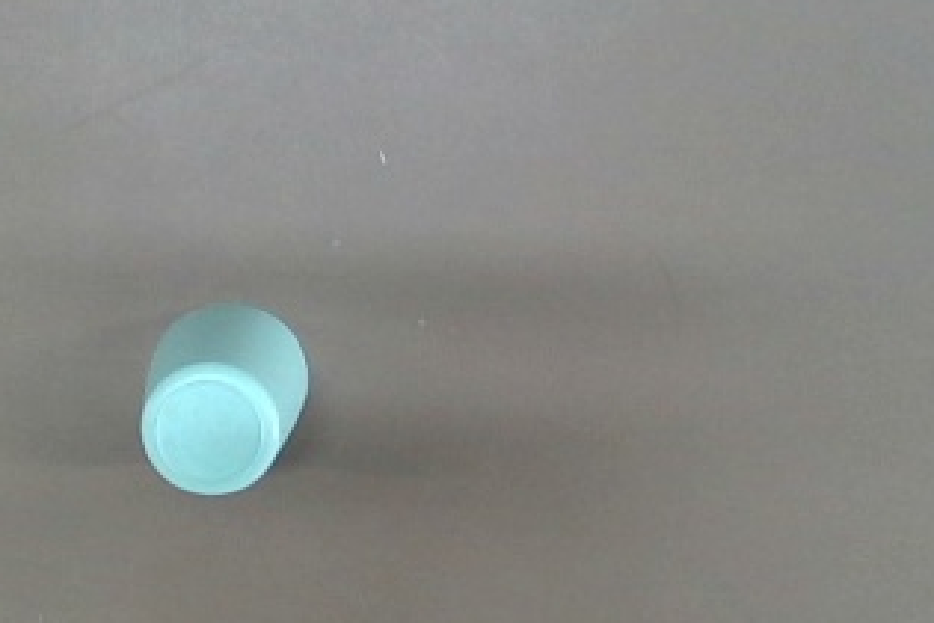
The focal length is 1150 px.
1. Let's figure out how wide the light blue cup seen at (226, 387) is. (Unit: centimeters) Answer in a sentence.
The true width of the light blue cup seen at (226, 387) is 6.5 cm.
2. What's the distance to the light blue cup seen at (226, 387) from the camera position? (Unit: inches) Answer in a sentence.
The light blue cup seen at (226, 387) lies at roughly 18.3 in from the camera.
